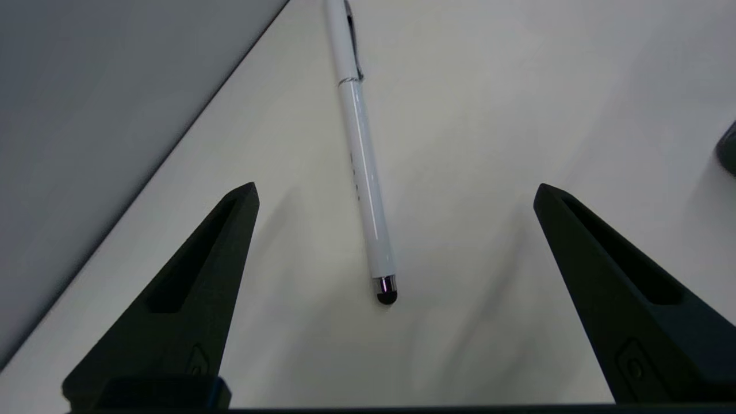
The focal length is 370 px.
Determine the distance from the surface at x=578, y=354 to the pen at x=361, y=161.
Approx. 11.9 centimeters.
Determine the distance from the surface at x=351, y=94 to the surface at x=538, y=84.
Approx. 8.4 centimeters.
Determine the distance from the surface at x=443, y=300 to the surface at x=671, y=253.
Approx. 9.6 centimeters.
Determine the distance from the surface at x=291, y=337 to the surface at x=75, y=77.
Approx. 11.6 centimeters.
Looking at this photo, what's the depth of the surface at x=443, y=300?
Approx. 15.3 centimeters.
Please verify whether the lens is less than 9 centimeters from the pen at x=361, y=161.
No.
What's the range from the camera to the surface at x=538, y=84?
Approx. 16.5 centimeters.
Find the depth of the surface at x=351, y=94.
Approx. 16.7 centimeters.
